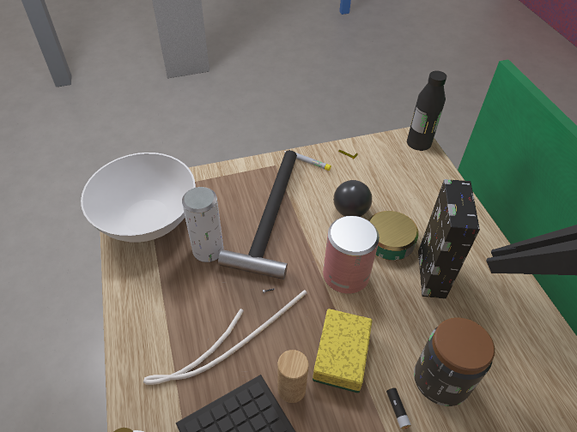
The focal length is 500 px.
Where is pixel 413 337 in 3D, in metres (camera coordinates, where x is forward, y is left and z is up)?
(0.752, -0.183, -0.179)

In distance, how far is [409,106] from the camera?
223.3 centimetres

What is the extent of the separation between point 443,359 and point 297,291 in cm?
25.5

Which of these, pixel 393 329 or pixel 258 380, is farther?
pixel 393 329

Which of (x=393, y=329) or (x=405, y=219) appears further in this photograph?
(x=405, y=219)

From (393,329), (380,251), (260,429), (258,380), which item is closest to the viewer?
(260,429)

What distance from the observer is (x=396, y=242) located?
32.37 inches

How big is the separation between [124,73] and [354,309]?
202.8cm

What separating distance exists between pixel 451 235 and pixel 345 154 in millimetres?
371

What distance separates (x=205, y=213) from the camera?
2.405 ft

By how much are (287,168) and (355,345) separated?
1.226ft

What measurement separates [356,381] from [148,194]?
1.648 ft

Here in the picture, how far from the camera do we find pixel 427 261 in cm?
78.2

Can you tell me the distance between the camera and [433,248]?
2.467 feet

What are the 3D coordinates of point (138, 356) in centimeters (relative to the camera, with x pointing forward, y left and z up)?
(71.9, 21.9, -20.6)

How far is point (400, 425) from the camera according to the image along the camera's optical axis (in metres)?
0.66

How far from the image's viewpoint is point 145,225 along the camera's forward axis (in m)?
0.87

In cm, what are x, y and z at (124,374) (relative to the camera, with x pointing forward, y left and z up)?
(70.1, 23.4, -22.7)

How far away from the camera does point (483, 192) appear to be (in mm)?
1153

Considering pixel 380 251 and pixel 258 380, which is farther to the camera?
pixel 380 251

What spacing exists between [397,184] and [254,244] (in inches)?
12.19

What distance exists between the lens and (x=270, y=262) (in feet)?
2.62

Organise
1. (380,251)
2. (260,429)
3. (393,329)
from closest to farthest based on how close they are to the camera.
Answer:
(260,429) < (393,329) < (380,251)
